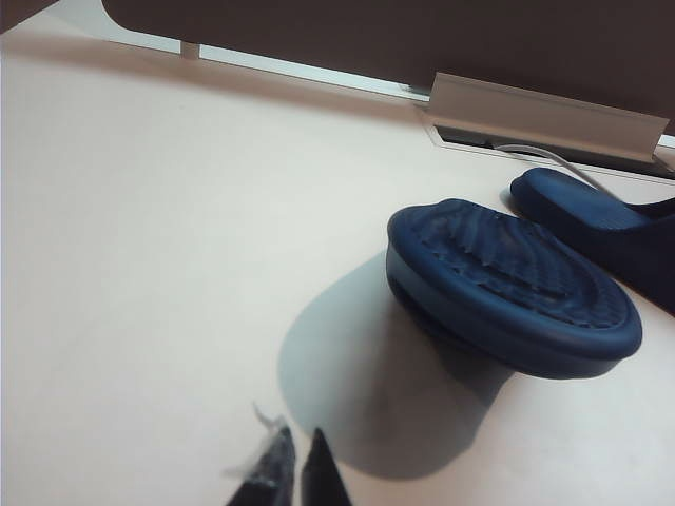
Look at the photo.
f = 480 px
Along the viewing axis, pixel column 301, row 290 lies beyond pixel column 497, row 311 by 5.8 inches.
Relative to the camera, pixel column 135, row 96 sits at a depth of 19.7 inches.
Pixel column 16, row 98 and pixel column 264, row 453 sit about 16.4 inches from each other.
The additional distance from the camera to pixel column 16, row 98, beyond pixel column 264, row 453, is 8.6 inches.
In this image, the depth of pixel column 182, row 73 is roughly 23.0 inches.
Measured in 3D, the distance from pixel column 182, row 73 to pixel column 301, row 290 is 15.8 inches.
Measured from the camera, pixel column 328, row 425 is 9.4 inches away.
